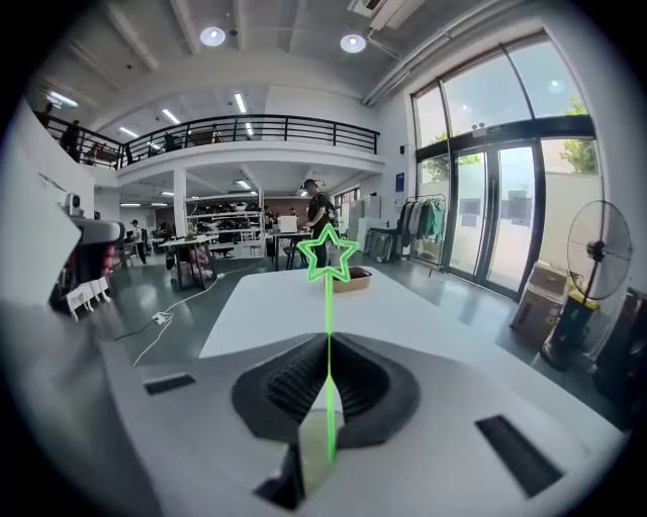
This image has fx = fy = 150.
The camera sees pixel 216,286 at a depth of 222.4 centimetres.
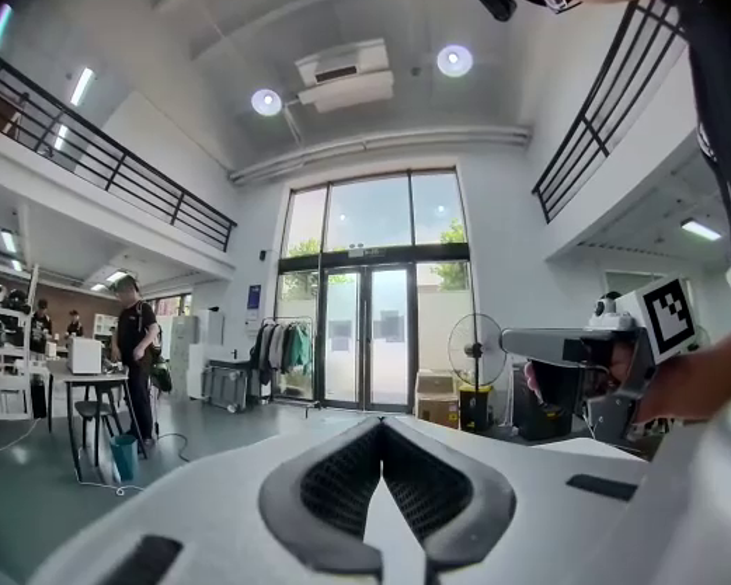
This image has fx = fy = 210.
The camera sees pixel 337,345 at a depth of 374.1 centimetres.
